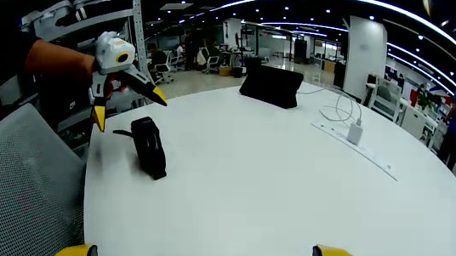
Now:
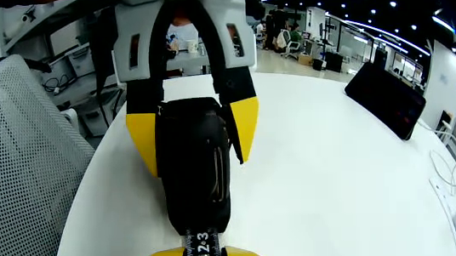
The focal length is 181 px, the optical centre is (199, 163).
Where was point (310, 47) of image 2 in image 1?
[229, 57]
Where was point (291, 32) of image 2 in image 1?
[209, 48]
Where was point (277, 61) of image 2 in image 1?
[200, 79]
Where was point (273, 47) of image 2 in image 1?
[195, 65]
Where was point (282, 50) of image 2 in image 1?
[203, 67]
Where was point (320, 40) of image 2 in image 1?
[237, 49]
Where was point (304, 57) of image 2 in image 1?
[225, 68]
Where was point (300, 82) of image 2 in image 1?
[206, 96]
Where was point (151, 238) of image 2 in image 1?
[136, 183]
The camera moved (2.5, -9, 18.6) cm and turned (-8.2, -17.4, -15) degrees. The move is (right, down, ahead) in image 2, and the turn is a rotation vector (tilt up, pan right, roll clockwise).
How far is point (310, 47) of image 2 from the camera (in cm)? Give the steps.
In image 1: (229, 57)
Lens distortion: too large to triangulate
Estimated depth ≈ 311.7 cm
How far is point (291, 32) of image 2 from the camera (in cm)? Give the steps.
In image 1: (209, 48)
Lens distortion: too large to triangulate
Estimated depth ≈ 317.6 cm
